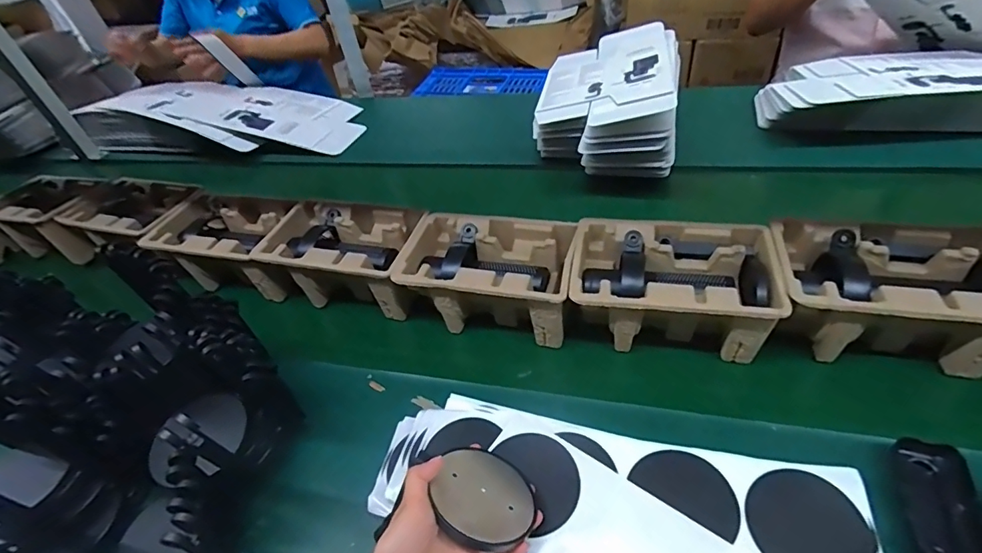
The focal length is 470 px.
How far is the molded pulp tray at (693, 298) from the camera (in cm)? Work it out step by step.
Edge pixels: (568, 290), (789, 298)
Physical size ≈ 27.0 cm
Apparent size = √((789 − 568)² + (298 − 290)²) = 221 px
Depth = focal length × physical size / apparent size = 470 × 27.0 / 221 = 57.4 cm
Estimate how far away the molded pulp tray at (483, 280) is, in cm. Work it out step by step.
Edge pixels: (390, 278), (569, 278)
Physical size ≈ 24.2 cm
Apparent size = 569 − 390 = 179 px
Depth = focal length × physical size / apparent size = 470 × 24.2 / 179 = 63.5 cm
